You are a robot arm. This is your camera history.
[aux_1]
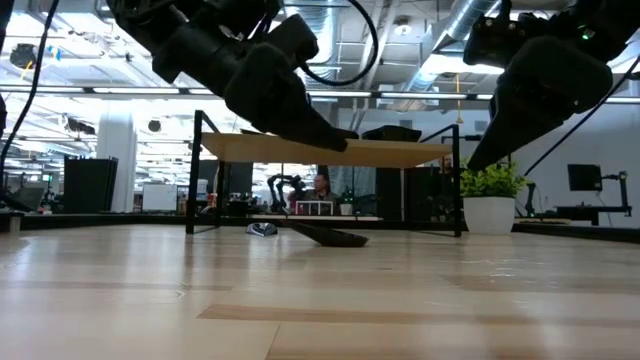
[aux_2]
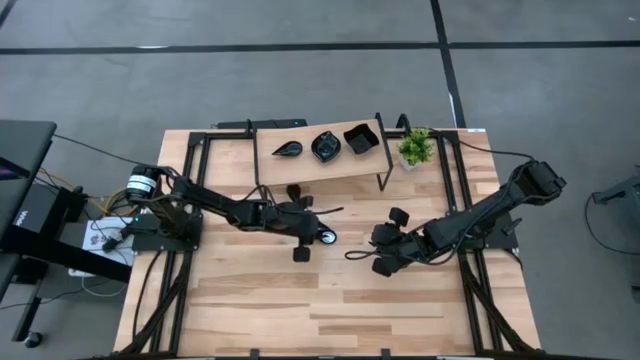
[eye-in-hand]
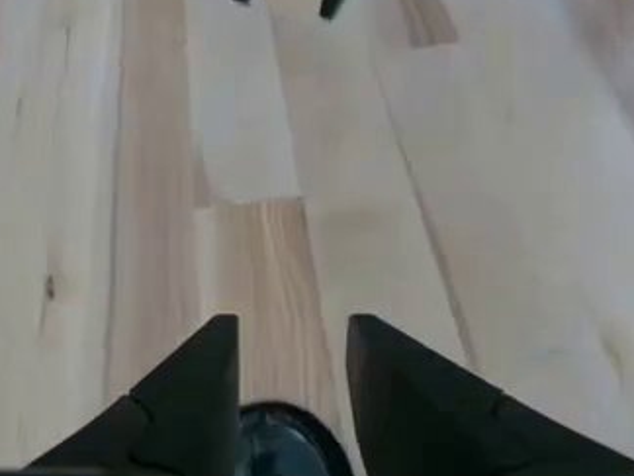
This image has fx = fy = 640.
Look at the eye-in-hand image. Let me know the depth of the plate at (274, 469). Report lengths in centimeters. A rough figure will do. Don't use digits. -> Eighteen centimetres
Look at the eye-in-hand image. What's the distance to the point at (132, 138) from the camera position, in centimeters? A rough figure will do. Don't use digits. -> Twenty-nine centimetres
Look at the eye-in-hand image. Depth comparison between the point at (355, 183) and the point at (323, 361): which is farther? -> The point at (355, 183)
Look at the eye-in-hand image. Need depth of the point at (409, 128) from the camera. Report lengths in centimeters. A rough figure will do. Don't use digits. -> Twenty-eight centimetres
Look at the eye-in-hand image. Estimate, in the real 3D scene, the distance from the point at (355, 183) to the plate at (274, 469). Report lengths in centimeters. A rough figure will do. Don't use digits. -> Twelve centimetres
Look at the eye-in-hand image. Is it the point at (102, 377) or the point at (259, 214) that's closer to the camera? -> The point at (102, 377)
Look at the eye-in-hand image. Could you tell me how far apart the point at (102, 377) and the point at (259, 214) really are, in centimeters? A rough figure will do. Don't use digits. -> Nine centimetres
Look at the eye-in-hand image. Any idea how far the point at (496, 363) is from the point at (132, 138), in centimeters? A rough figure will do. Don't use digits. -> Eighteen centimetres
